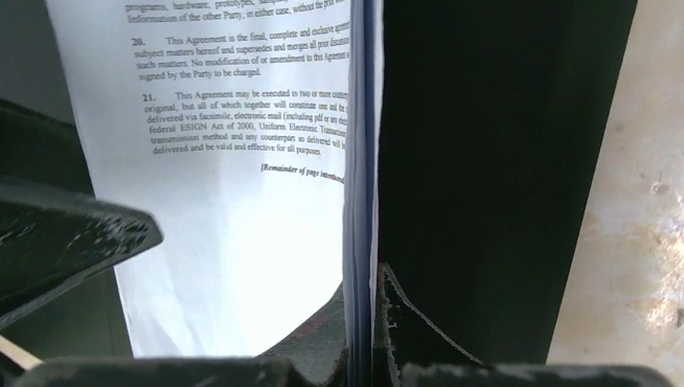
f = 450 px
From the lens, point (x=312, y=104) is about 17.3 cm away.
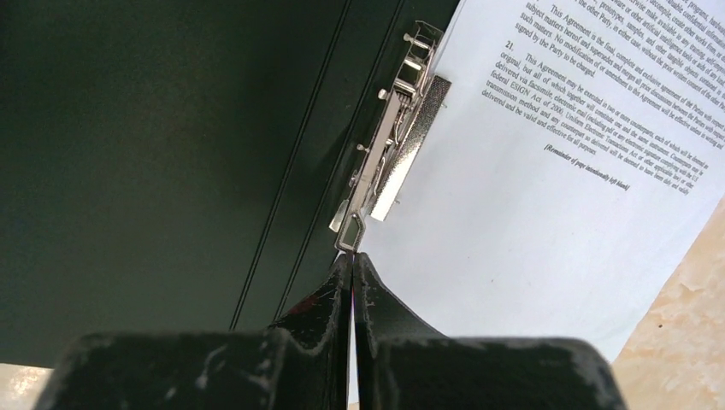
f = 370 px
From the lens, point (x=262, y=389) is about 3.1 cm away.
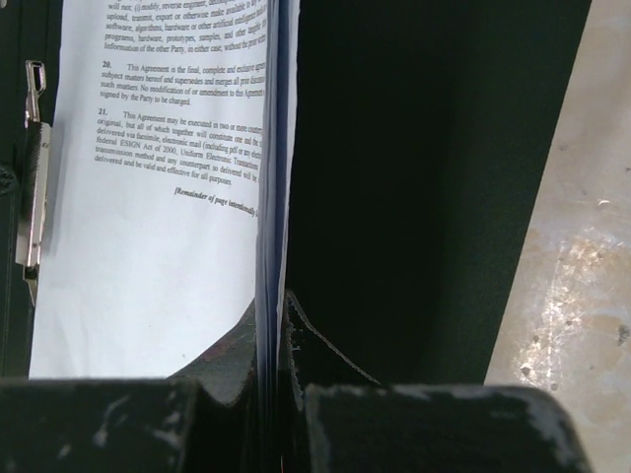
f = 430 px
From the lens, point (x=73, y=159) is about 19.3 cm away.
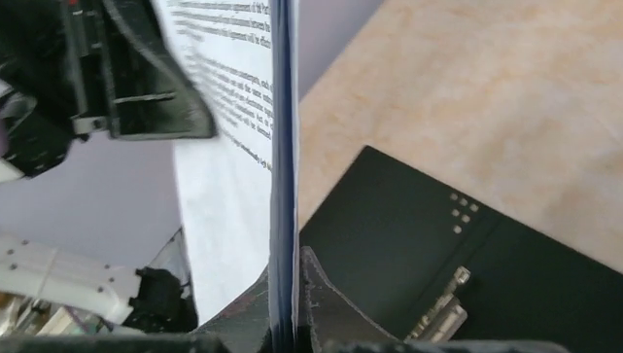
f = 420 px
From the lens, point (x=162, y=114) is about 23.8 cm away.
